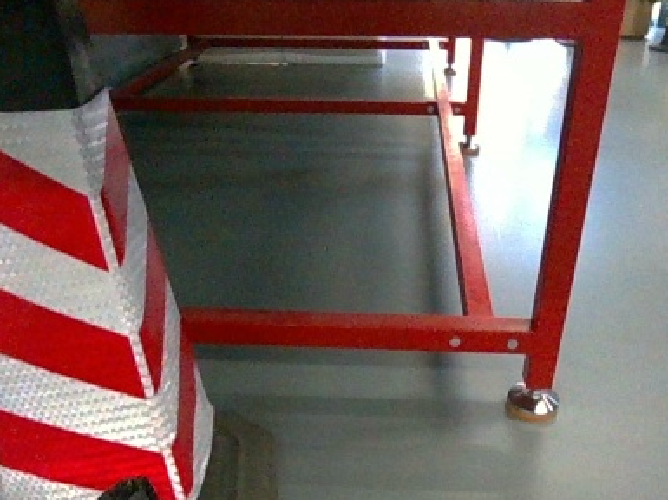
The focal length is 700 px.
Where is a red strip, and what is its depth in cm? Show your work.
Location: (2, 188)
Endpoints: (13, 228), (43, 175)
Apparent size = √((43 − 13)² + (228 − 175)²) = 61 px
Real size ≈ 5.3 cm
Depth = focal length × real size / apparent size = 700 × 5.3 / 61 = 60.8 cm
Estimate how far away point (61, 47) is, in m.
0.549
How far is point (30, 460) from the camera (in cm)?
67.7
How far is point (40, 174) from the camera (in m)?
0.576
